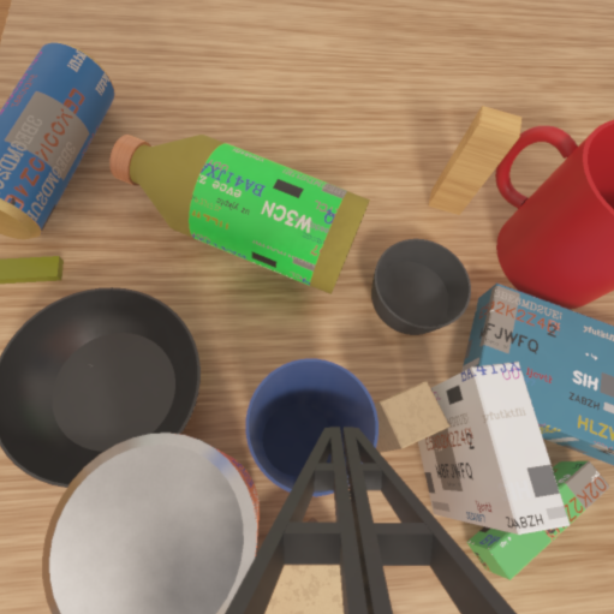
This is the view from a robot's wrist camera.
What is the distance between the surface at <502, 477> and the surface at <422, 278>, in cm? 16.0cm
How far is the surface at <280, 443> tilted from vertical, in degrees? 90 degrees
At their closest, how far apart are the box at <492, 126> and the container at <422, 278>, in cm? 4.9cm
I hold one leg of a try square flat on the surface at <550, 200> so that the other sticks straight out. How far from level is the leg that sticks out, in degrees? 0 degrees
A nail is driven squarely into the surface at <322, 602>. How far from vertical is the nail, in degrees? 0 degrees
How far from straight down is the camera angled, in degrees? 22 degrees
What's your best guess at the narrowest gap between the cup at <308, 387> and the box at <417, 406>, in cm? 1.3cm
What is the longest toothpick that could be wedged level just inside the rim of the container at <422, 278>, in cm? 6.2cm
